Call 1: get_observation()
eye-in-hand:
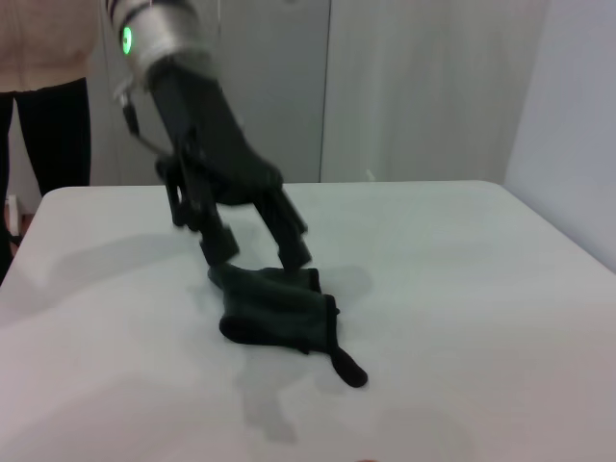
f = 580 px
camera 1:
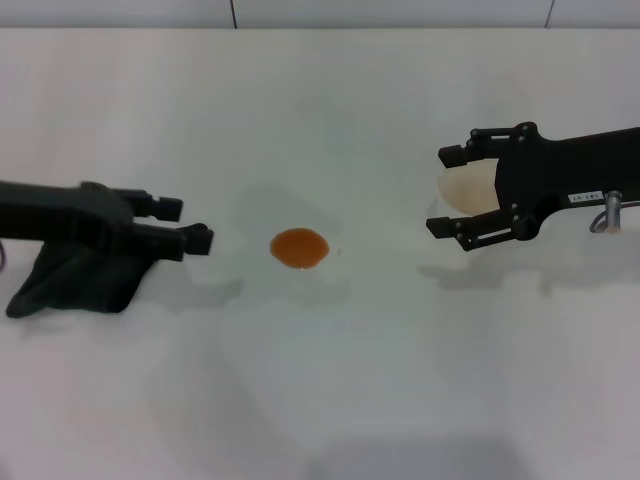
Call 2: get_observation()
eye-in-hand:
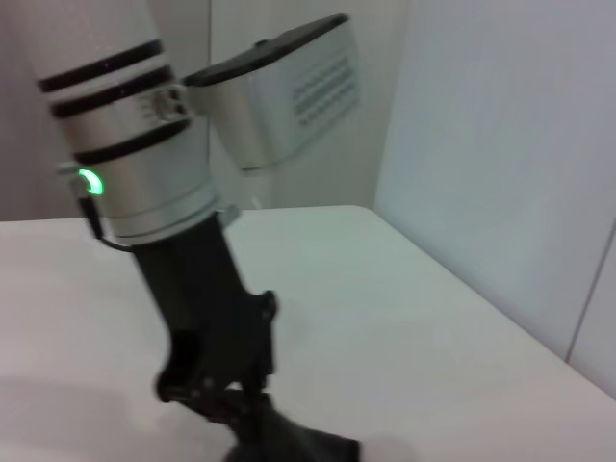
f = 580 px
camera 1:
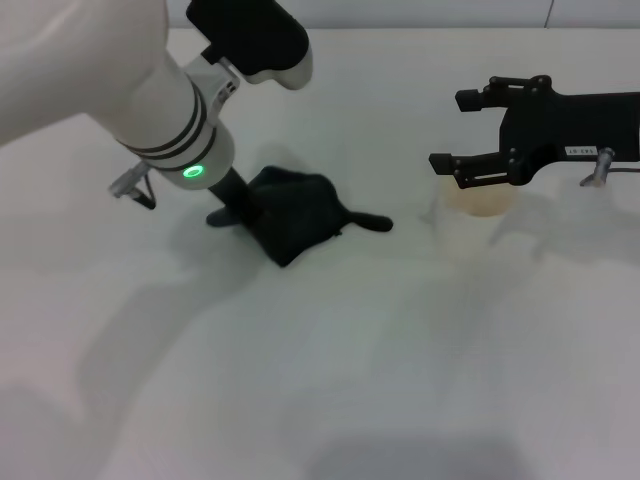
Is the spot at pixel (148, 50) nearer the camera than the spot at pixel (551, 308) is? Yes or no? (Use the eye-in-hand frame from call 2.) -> Yes.
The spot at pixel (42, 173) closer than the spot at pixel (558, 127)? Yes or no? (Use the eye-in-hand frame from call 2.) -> No.
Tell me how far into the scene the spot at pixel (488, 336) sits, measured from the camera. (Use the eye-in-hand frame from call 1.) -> 49.2 cm.
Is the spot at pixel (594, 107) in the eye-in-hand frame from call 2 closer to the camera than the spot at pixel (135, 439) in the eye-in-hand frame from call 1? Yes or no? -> No.
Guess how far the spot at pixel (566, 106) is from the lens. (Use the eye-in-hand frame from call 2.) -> 53.0 cm.
